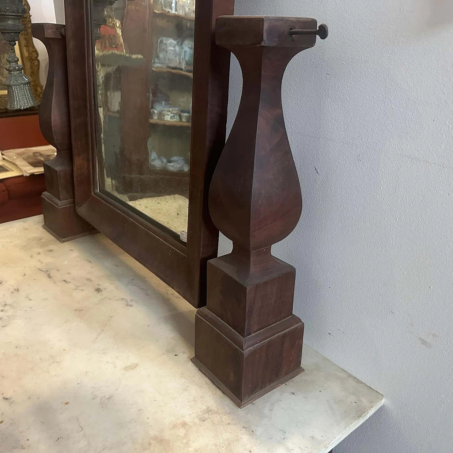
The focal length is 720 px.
### Before the grasp: does the square wooden base at (247, 356) fit within a 1.3 in grip aperture? (Y/N)
N

### The carved wooden post at (255, 220) width?
3.4 in

### distance camera the square wooden base at (247, 356)
29.5 in

### What's the depth to the metal pivot screw?
25.9 in

### Give me the longest visible dimension of the carved wooden post at (255, 220).
15.6 in

